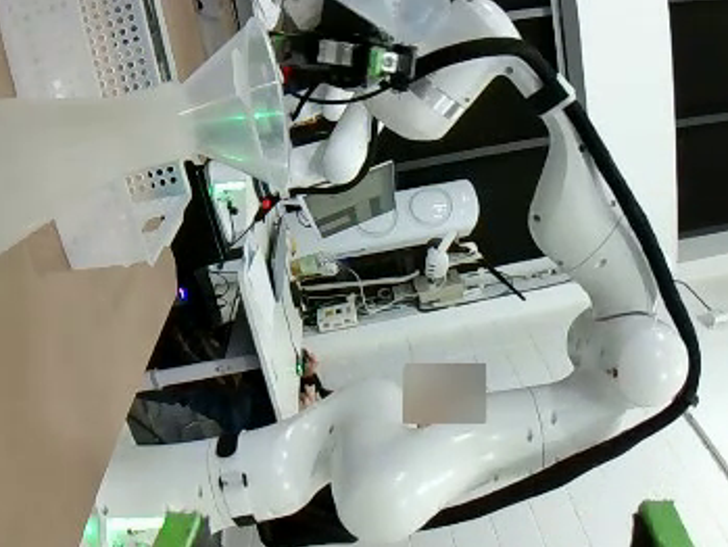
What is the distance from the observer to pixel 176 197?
2.564 ft

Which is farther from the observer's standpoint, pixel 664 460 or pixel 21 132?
pixel 664 460

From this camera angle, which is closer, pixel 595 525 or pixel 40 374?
pixel 40 374

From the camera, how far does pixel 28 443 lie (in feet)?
1.556

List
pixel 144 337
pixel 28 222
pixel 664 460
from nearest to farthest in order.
pixel 28 222
pixel 144 337
pixel 664 460

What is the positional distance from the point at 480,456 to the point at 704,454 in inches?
120.21

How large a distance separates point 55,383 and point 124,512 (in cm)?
34.4

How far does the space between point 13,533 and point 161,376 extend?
1.687 metres

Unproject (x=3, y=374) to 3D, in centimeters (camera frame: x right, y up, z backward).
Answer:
(-24.2, -6.4, -46.4)

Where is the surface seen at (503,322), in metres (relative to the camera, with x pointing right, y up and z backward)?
(0.901, -0.314, -4.817)

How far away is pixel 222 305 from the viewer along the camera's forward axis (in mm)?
2680

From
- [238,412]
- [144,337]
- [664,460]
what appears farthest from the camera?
[664,460]

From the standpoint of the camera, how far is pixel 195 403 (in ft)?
8.277

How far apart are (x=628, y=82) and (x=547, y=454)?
4.203 m

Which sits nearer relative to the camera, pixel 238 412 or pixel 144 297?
pixel 144 297

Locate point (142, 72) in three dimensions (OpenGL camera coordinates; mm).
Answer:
(-232, 210, -748)

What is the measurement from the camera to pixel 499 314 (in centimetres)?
492.7

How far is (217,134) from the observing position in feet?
1.367

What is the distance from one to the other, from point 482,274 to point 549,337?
0.701m

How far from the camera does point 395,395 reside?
2.925 feet

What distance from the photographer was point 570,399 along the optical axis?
0.817 metres

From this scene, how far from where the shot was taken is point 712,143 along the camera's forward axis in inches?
189.74

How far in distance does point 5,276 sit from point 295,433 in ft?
1.483
